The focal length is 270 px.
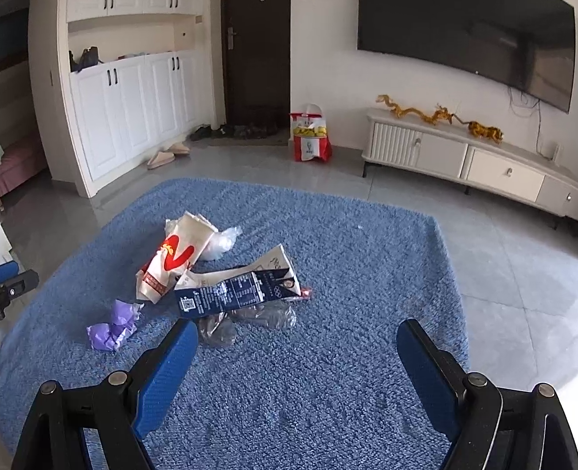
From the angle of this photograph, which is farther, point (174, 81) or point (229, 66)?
point (229, 66)

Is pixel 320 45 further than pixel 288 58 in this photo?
No

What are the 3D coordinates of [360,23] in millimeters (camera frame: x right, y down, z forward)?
(434, -1341, 1293)

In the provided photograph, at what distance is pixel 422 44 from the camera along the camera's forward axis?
1234 millimetres

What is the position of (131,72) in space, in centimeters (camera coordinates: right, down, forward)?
(-125.8, -130.7, 162.4)

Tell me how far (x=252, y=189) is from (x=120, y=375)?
47.0 cm

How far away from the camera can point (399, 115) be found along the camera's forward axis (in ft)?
4.850

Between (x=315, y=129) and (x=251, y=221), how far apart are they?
1443 millimetres

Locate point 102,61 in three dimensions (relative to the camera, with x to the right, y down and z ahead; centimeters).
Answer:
(-152.4, -143.1, 149.6)

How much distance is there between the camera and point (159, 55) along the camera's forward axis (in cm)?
181.2

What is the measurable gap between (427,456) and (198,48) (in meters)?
3.105

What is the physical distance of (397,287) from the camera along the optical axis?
31.3cm

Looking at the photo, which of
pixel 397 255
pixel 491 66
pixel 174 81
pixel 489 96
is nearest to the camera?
pixel 397 255

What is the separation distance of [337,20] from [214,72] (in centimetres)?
150.7

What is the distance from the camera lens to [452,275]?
1.031 ft

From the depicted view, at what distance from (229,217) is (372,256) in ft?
0.776

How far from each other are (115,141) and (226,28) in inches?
64.87

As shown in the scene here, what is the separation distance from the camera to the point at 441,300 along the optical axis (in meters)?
0.288

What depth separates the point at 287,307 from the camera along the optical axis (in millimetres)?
289

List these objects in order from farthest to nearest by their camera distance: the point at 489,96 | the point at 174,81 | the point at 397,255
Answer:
the point at 174,81, the point at 489,96, the point at 397,255

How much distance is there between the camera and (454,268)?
38.90 inches

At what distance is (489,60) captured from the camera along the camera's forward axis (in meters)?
1.090

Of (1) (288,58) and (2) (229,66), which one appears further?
(2) (229,66)
